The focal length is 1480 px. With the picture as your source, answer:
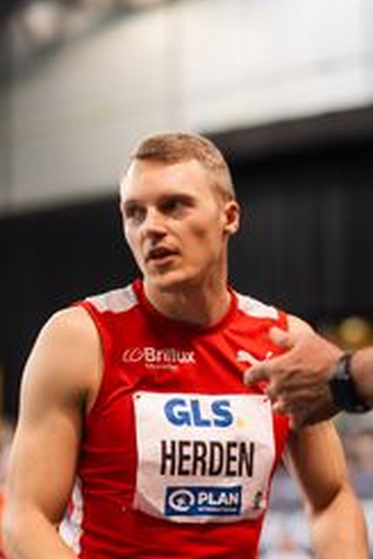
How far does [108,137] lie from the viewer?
18.5 meters

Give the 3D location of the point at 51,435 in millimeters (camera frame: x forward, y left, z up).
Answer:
(2631, 239, -276)

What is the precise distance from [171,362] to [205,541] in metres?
0.34

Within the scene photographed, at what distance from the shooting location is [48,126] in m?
19.0

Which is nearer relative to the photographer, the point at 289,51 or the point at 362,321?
the point at 289,51

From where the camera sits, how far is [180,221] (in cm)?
283

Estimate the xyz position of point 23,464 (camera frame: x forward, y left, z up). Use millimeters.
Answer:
(2603, 284, -325)

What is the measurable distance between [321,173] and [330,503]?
13.8 m

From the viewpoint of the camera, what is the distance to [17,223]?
748 inches

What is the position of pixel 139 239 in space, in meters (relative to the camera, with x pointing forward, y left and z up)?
(2.82, 0.09, 0.08)

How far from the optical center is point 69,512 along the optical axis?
2.86 m

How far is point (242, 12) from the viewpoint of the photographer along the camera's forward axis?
17414mm

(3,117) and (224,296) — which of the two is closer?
(224,296)

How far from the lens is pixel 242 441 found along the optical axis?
276 cm

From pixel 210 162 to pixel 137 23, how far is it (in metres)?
15.7

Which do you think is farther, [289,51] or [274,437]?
[289,51]

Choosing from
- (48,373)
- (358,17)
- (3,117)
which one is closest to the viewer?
(48,373)

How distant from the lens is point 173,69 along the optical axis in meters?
17.9

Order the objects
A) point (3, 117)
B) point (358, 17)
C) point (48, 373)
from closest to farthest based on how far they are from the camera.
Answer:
point (48, 373), point (358, 17), point (3, 117)

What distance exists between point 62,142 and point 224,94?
8.33 ft

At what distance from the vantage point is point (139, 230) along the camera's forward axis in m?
2.83

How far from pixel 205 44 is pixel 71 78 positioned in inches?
82.4

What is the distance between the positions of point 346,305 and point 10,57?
602 cm
